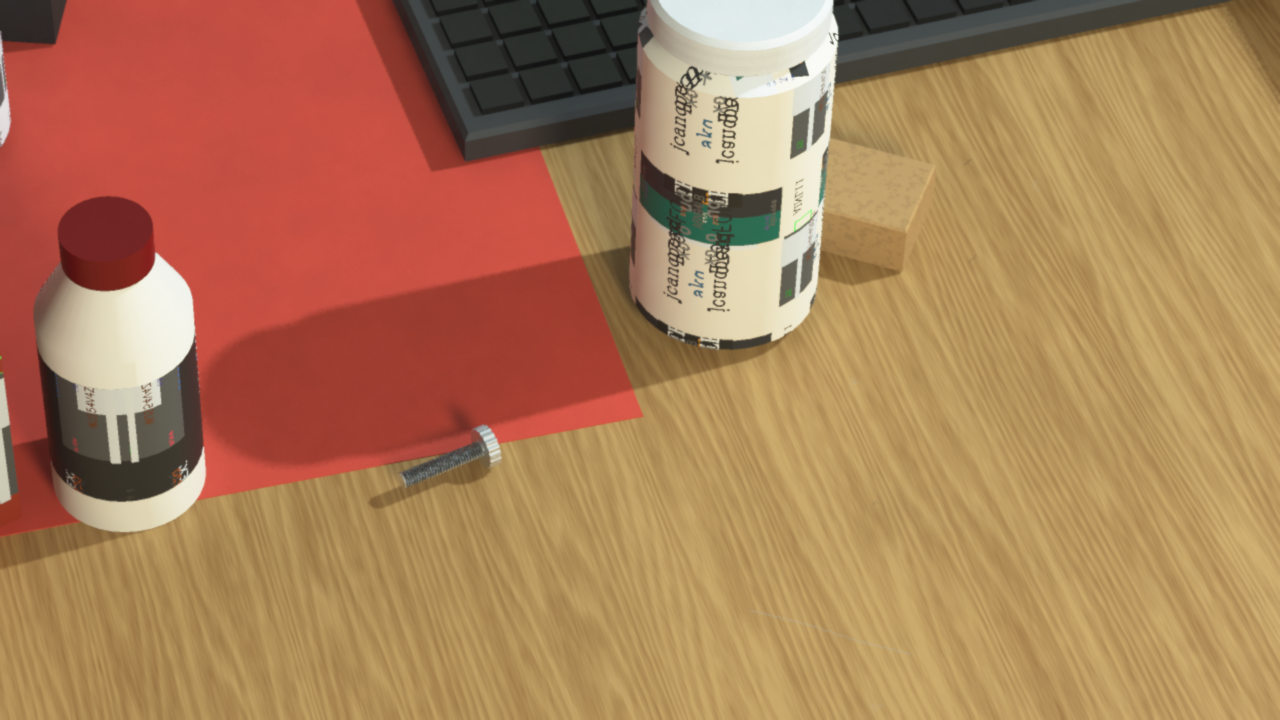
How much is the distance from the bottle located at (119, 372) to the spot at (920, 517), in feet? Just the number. 0.9
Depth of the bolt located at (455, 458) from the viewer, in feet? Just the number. 4.3
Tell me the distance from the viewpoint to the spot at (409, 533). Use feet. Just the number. 4.2
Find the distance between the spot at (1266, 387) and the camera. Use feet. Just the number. 4.4
